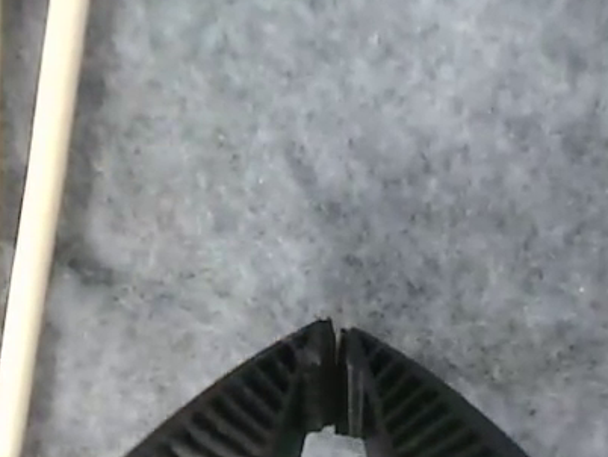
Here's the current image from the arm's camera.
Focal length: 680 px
(1) Say how far the point at <68, 256> is from the point at <533, 31>. Answer in inches. No need to be exact. Reply in plain English.
Solution: 4 inches or so.
(2) From the camera, how far is the point at <327, 77>? Answer in inches. No need to be exact. Reply in plain English.
Solution: The depth is 5 inches.
(3) Camera distance of the point at <322, 236>? Answer in inches. No need to be exact. Reply in plain English.
Solution: Depth: 5 inches.
(4) Looking at this photo, what's the depth of the point at <533, 31>? Answer in inches. No need to be exact. Reply in plain English.
Solution: I'd estimate 4 inches.
(5) distance from camera to the point at <68, 256>? Answer in inches. No need to be exact. Reply in plain English.
Solution: 5 inches or so.
(6) Estimate the camera's range to the point at <11, 41>. Answer in inches. No need to be exact. Reply in plain English.
Solution: Approximately 5 inches.
